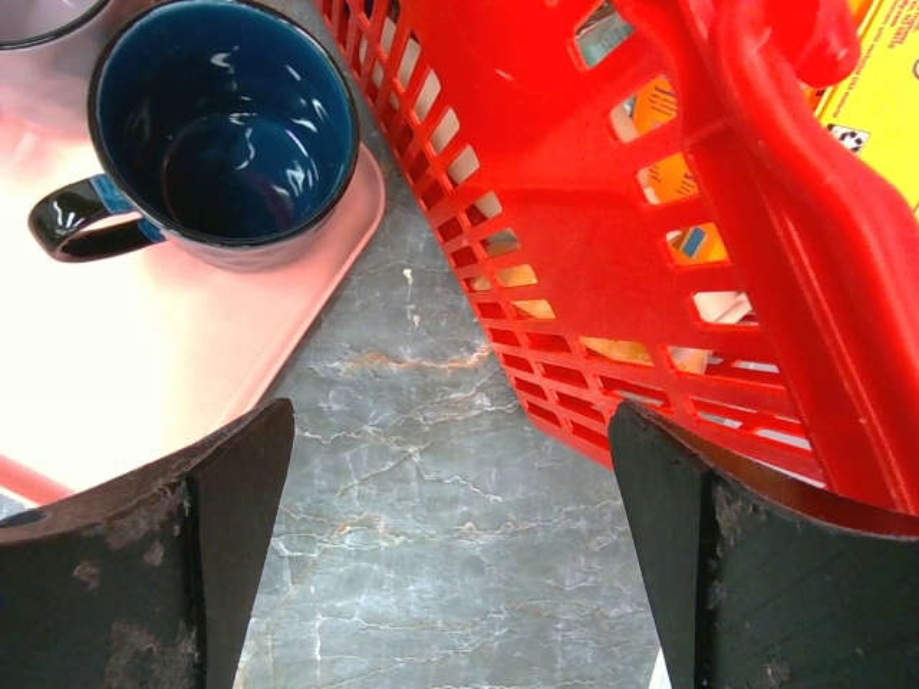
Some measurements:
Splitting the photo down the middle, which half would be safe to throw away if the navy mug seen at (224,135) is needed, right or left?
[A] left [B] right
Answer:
B
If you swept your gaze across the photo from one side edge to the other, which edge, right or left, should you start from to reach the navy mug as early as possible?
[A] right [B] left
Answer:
B
